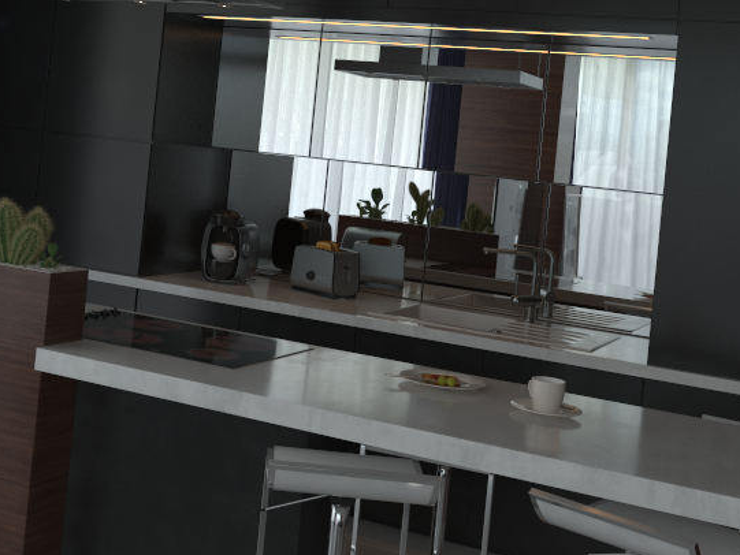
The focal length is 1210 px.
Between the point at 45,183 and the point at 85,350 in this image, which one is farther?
the point at 45,183

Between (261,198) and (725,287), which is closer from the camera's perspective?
(725,287)

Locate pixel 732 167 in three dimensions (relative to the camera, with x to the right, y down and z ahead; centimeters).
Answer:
(118, -37, 405)

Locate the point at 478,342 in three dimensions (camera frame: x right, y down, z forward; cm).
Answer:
(38, 22, 440)

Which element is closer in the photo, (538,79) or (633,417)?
(633,417)

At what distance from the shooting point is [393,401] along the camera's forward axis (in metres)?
3.14

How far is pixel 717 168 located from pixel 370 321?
1347mm

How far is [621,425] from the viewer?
3176 mm

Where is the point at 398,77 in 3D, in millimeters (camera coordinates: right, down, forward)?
(121, -830, 4989)

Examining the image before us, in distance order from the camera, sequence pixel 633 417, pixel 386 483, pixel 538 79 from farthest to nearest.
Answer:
pixel 538 79, pixel 633 417, pixel 386 483

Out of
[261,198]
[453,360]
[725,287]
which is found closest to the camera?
[725,287]

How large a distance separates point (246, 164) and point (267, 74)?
486mm

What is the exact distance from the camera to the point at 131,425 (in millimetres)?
3425

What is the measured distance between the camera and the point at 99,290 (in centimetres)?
506

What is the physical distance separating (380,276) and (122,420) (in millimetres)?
2038

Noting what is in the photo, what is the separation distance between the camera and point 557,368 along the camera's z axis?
432cm

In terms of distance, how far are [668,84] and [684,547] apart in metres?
2.50

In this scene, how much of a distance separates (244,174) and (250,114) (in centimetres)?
36

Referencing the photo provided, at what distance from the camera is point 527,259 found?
5033 millimetres

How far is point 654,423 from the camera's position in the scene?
326 centimetres

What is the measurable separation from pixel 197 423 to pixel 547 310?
2.07 metres

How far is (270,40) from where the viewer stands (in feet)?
17.1

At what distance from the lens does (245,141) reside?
5.29 meters
